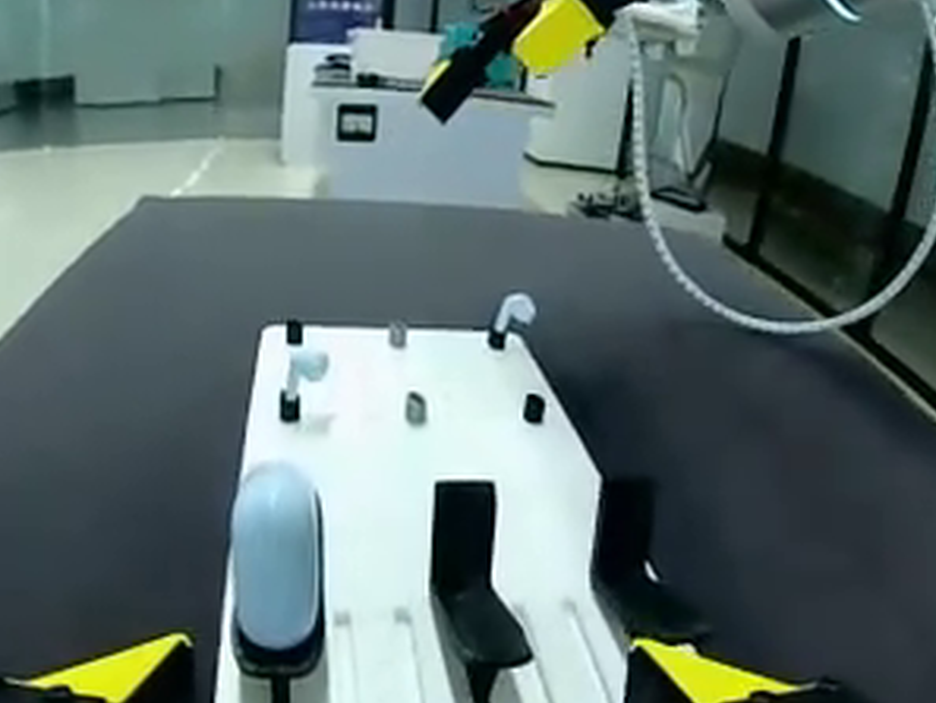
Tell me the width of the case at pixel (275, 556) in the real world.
2.4 cm.
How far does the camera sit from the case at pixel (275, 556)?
16.4 cm.
